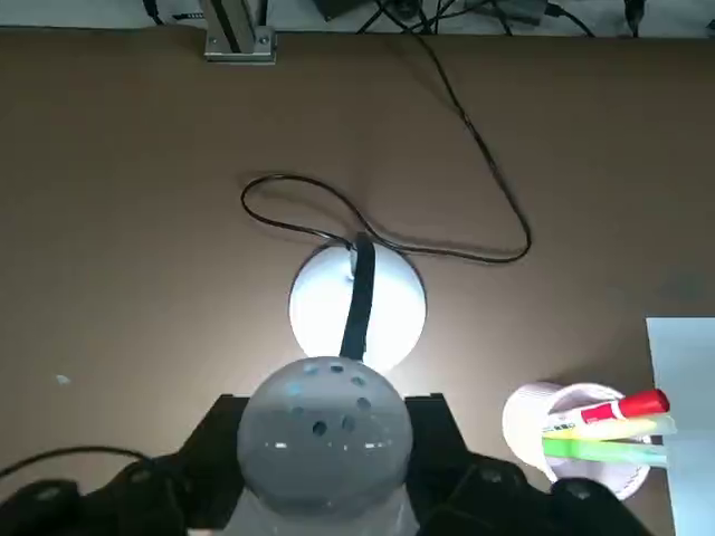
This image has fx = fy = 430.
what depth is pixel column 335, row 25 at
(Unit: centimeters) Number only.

51.9

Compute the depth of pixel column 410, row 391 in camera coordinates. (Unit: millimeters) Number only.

433

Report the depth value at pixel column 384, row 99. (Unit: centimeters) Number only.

49.8

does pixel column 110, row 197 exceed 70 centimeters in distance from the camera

no

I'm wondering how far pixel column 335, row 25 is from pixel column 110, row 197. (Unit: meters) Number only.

0.331

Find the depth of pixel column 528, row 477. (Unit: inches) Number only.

16.4

